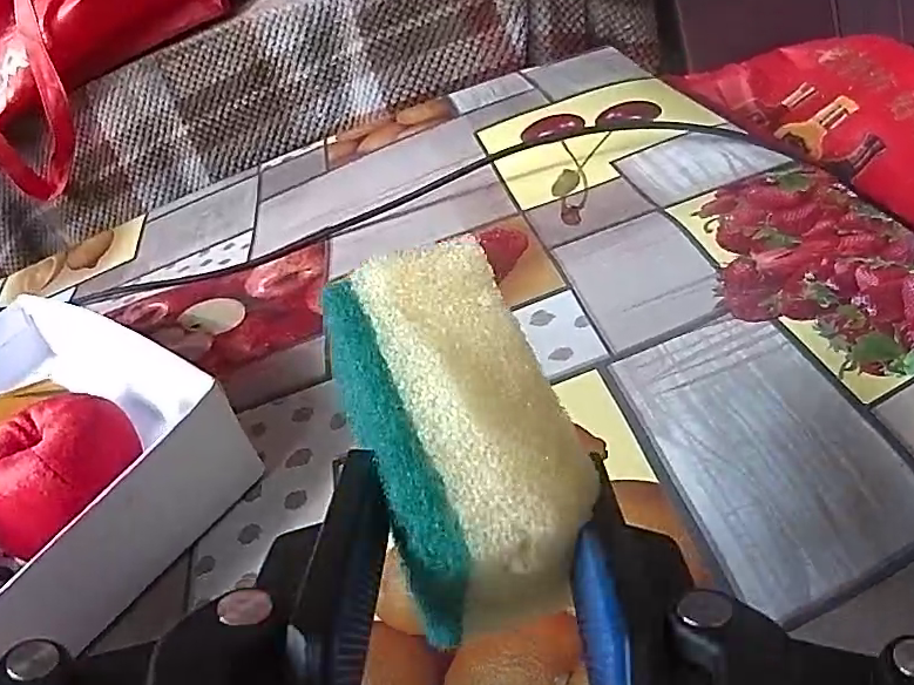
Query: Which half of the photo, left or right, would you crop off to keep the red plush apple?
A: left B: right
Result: B: right
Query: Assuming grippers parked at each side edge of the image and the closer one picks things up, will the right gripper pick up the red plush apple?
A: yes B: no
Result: B: no
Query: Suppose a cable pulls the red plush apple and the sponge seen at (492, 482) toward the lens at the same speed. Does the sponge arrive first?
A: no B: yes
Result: B: yes
